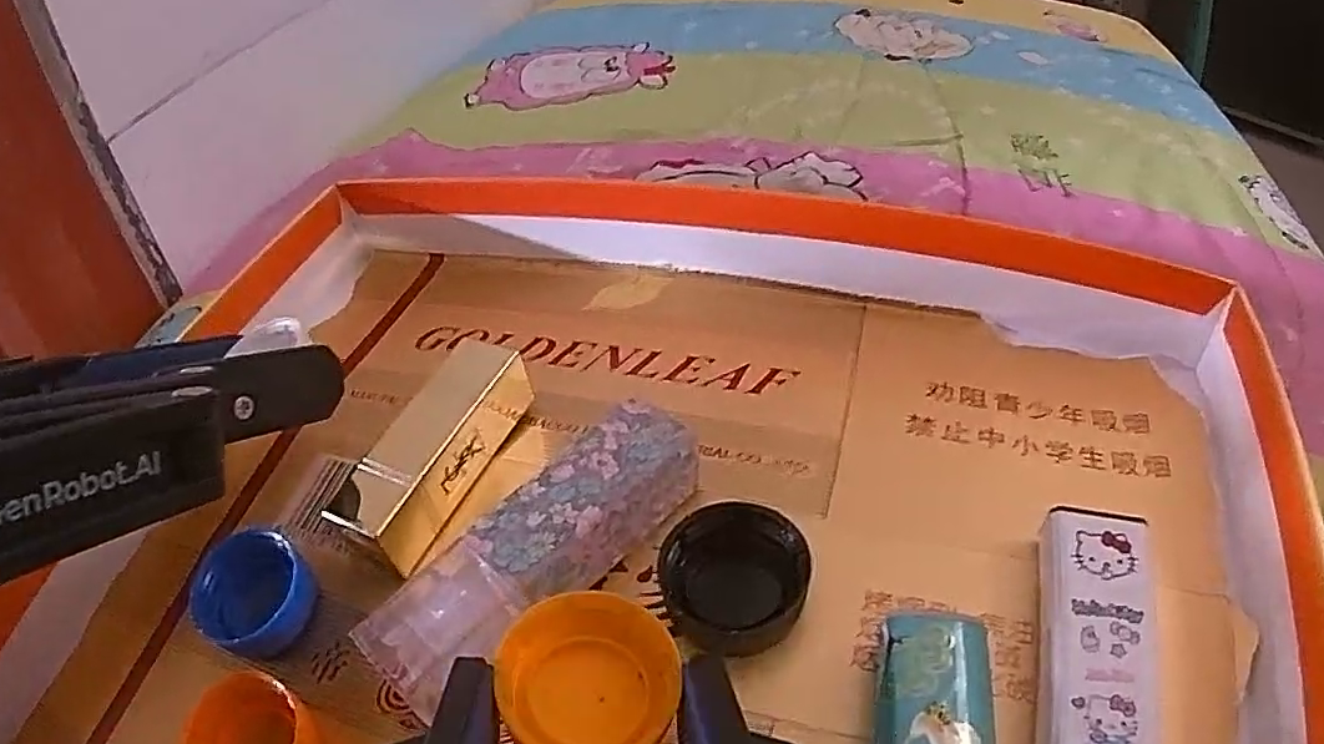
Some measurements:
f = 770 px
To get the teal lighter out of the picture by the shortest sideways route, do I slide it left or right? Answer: Right
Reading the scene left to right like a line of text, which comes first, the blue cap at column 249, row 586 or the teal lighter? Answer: The blue cap
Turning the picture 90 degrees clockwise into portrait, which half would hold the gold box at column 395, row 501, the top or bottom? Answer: Top
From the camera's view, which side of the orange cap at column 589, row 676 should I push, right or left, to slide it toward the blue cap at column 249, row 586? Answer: Right
